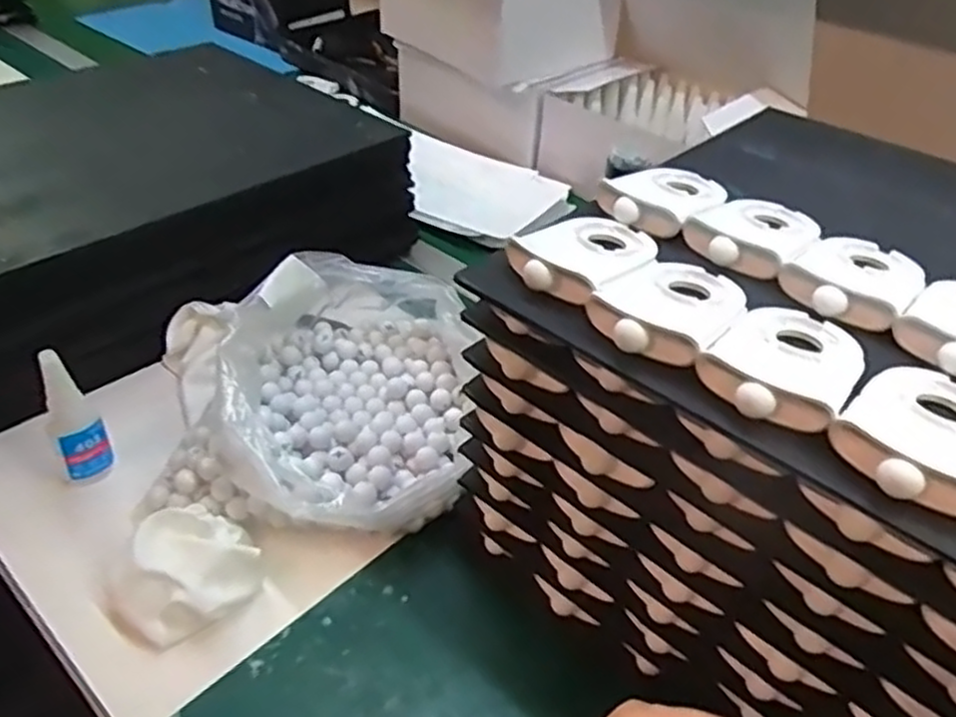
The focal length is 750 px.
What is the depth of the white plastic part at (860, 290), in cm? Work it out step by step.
Endpoints: (786, 262), (911, 302)
Physical size ~ 6.8 cm
Apparent size = sqrt((911 - 786)**2 + (302 - 262)**2) = 131 px
Depth = focal length * physical size / apparent size = 750 * 6.8 / 131 = 38.9 cm
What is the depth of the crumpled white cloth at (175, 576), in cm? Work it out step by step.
Endpoints: (112, 610), (245, 530)
Physical size ~ 9.5 cm
Apparent size = sqrt((245 - 112)**2 + (610 - 530)**2) = 155 px
Depth = focal length * physical size / apparent size = 750 * 9.5 / 155 = 46.0 cm
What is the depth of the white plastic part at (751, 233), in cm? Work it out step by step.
Endpoints: (688, 217), (796, 253)
Physical size ~ 6.4 cm
Apparent size = sqrt((796 - 688)**2 + (253 - 217)**2) = 114 px
Depth = focal length * physical size / apparent size = 750 * 6.4 / 114 = 42.1 cm
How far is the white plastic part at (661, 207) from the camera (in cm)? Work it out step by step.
Endpoints: (604, 178), (722, 203)
Physical size ~ 7.1 cm
Apparent size = sqrt((722 - 604)**2 + (203 - 178)**2) = 121 px
Depth = focal length * physical size / apparent size = 750 * 7.1 / 121 = 44.0 cm
